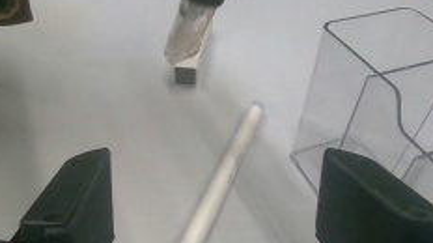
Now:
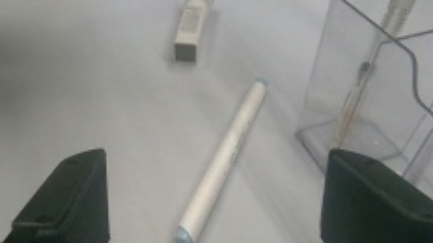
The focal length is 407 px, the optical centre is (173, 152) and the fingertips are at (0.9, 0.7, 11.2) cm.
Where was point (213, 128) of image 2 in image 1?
[212, 148]
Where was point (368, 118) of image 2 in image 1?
[359, 141]
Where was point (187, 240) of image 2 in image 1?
out of view
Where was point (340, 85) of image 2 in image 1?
[332, 111]
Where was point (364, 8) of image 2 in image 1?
[353, 43]
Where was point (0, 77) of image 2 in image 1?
[6, 95]
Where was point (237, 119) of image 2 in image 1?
[235, 140]
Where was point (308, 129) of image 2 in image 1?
[303, 151]
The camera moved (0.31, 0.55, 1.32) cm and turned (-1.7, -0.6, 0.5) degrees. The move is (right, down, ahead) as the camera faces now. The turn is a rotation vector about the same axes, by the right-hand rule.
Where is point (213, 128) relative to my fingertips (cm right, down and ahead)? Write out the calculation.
In image 1: (212, 148)
Lens distortion: small
Corrected for the turn = (212, 148) rotated by (1.7, 0.6, -0.5) degrees = (216, 136)
Shift in y = 136 - 128 = 8 px, too small to triangulate
Estimated depth ≈ 28.2 cm
Right of the camera = (x - centre x) * depth / focal length = (213 - 173) * 28.2 / 407 = 2.8 cm
Down from the camera = (y - centre y) * depth / focal length = (128 - 152) * 28.2 / 407 = -1.7 cm
Offset = (right, down, depth) - fingertips = (2.8, -1.7, 28.2) - (0.9, 0.7, 11.2) = (1.9, -2.4, 17.0) cm
Between the fingers? no
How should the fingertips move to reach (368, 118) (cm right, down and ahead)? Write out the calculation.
In image 1: (359, 141)
Lens distortion: small
Corrected for the turn = (359, 141) rotated by (1.7, 0.6, -0.5) degrees = (364, 127)
Shift in y = 127 - 118 = 9 px, too small to triangulate
Estimated depth ≈ 20.1 cm
Right of the camera = (x - centre x) * depth / focal length = (368 - 173) * 20.1 / 407 = 9.6 cm
Down from the camera = (y - centre y) * depth / focal length = (118 - 152) * 20.1 / 407 = -1.7 cm
Offset = (right, down, depth) - fingertips = (9.6, -1.7, 20.1) - (0.9, 0.7, 11.2) = (8.7, -2.4, 8.9) cm
Between the fingers? no
